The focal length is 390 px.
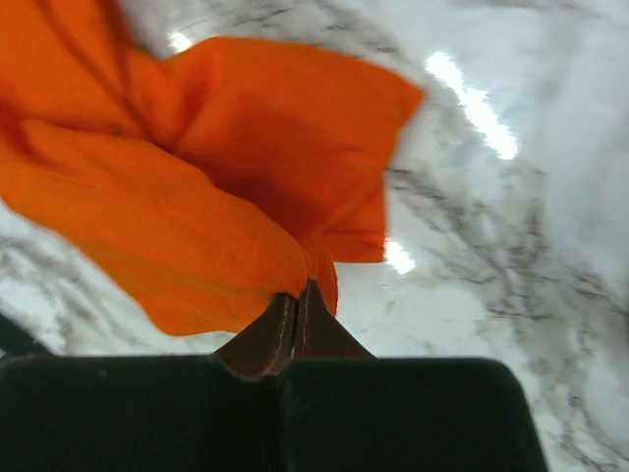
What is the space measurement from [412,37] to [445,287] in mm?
140

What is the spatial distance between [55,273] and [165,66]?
0.615 ft

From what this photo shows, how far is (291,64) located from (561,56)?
0.125 m

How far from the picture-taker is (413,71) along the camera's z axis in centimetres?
18.8

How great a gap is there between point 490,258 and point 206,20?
201 millimetres

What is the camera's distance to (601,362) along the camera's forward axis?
0.239 meters

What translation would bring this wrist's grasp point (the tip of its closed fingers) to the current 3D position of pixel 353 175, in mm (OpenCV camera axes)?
(26, -53, 59)

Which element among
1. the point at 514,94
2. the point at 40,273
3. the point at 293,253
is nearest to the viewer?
the point at 293,253

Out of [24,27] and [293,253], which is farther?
[24,27]

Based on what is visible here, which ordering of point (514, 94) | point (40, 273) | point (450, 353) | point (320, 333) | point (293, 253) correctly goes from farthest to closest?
point (40, 273) → point (450, 353) → point (514, 94) → point (293, 253) → point (320, 333)

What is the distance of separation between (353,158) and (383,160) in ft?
0.054

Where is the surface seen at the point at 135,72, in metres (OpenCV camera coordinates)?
(-0.096, -0.087, 0.202)

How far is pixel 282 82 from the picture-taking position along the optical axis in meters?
0.188

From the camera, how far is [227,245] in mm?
145

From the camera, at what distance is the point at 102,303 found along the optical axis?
0.293 m

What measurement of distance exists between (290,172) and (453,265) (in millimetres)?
110

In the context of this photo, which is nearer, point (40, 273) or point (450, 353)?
point (450, 353)

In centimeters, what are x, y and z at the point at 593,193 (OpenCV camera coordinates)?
(14.3, -2.3, 19.8)

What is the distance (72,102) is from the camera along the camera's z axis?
0.670 feet

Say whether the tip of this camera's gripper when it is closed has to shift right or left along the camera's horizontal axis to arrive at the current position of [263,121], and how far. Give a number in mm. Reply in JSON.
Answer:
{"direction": "left", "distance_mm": 21}

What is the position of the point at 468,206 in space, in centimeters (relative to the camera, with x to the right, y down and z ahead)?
(8.3, -1.7, 21.2)

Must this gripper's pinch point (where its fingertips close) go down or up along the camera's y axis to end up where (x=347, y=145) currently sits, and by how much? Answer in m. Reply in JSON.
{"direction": "up", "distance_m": 0.068}

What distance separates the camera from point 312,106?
0.192 metres

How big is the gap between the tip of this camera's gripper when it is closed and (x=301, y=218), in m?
0.071

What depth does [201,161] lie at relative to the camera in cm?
20.9

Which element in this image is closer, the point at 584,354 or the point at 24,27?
the point at 24,27

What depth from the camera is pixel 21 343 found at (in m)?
0.331
